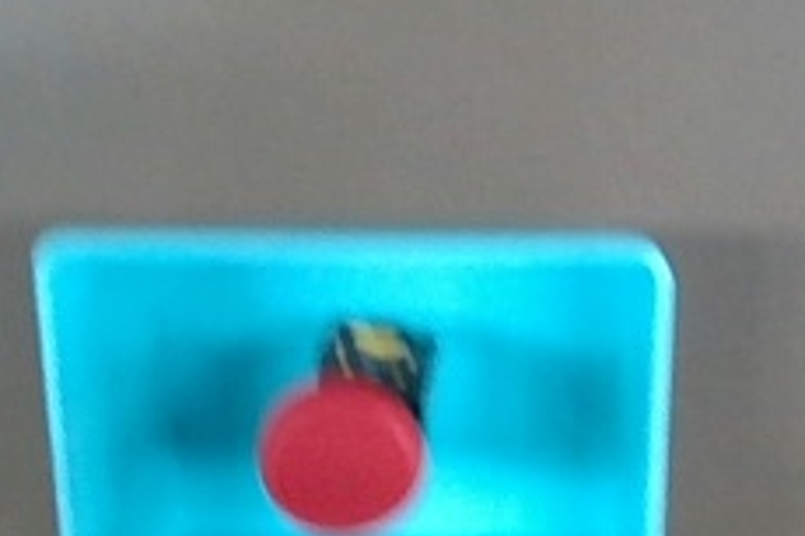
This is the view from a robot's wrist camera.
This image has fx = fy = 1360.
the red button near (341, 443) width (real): 4 centimetres
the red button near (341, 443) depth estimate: 30 centimetres
